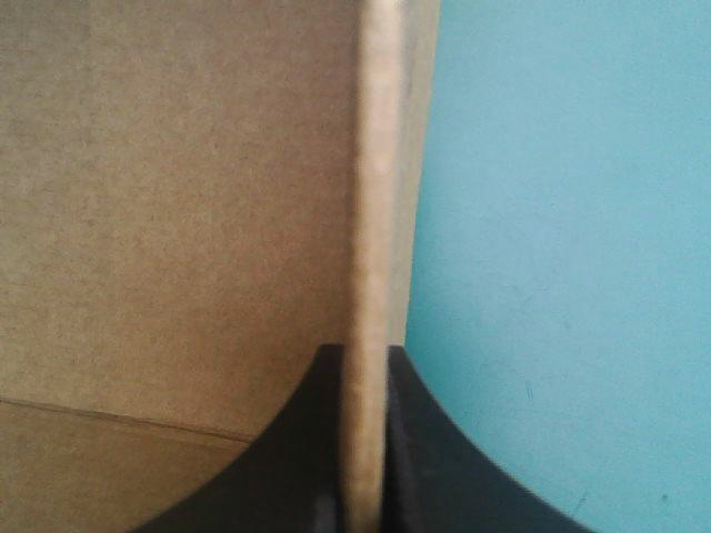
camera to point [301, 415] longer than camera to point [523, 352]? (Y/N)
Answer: N
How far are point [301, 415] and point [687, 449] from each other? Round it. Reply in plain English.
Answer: 26 cm
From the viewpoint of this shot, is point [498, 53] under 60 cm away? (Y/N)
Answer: Y
